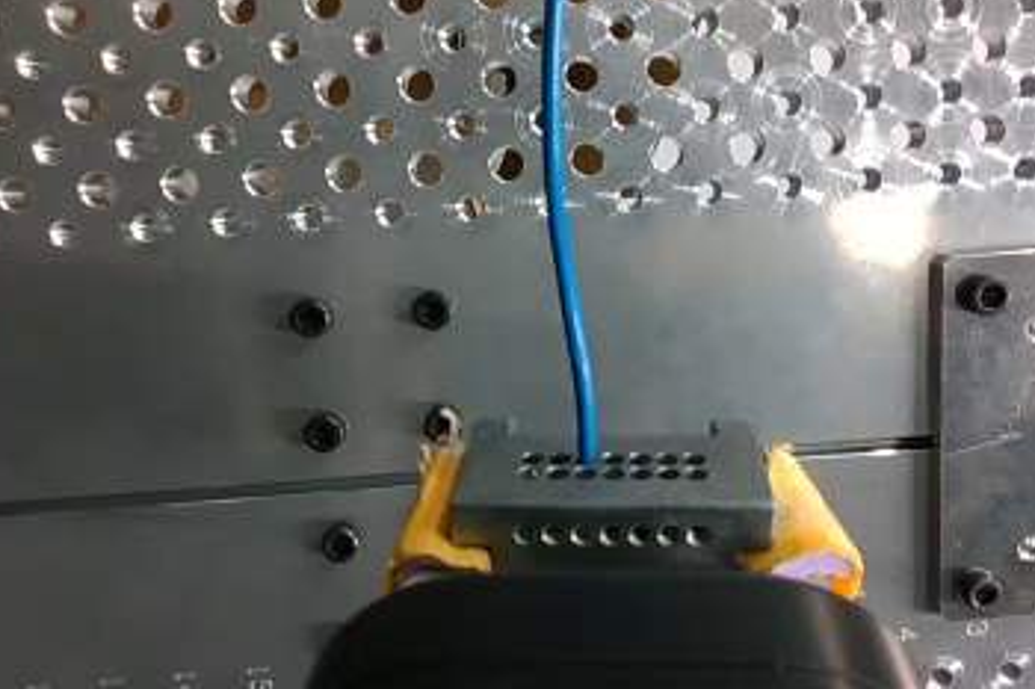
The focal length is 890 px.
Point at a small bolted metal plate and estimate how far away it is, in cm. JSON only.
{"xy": [1030, 368], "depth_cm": 23.1}
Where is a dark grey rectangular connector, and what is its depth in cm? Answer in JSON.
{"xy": [666, 507], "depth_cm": 10.8}
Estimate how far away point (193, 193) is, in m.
0.219
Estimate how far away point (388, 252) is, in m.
0.224
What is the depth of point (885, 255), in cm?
22.8
